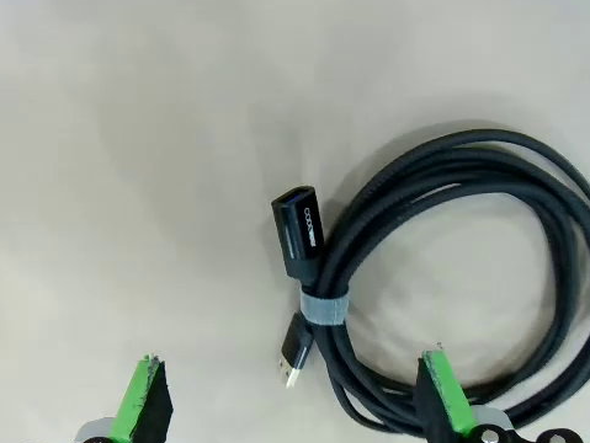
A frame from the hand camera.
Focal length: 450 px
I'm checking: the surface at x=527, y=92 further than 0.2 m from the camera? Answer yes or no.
no

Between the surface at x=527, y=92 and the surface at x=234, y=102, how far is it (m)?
0.109 m

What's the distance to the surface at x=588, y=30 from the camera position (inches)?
5.2 in

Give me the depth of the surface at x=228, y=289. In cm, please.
18.9 cm

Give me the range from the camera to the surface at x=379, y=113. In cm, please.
15.6 cm

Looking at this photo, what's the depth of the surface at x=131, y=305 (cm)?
19.9 cm

